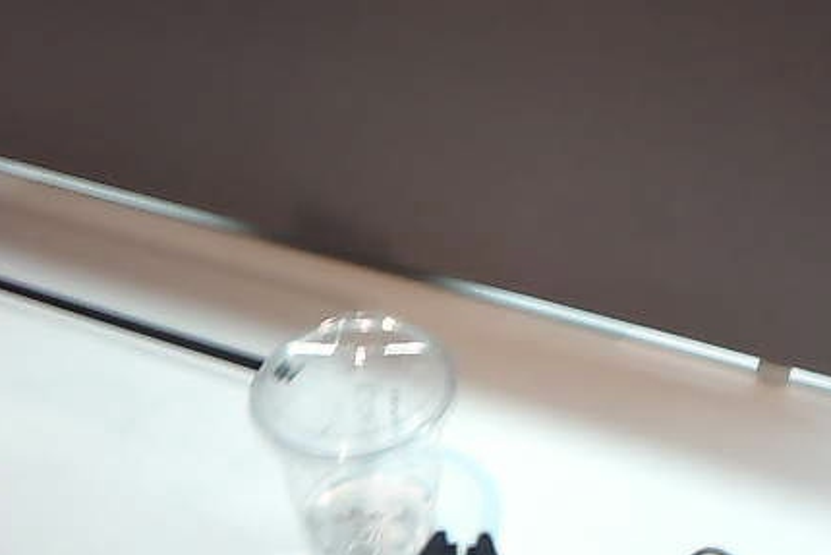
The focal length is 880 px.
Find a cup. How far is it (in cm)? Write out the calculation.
Position in the image: (350, 401)
Endpoints: (288, 488), (439, 428)
Apparent size = √((439 − 288)² + (488 − 428)²) = 162 px
Physical size ≈ 7.7 cm
Depth = focal length × physical size / apparent size = 880 × 7.7 / 162 = 41.8 cm
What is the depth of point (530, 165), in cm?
60.4
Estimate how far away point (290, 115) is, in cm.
66.2
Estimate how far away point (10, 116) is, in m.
0.790
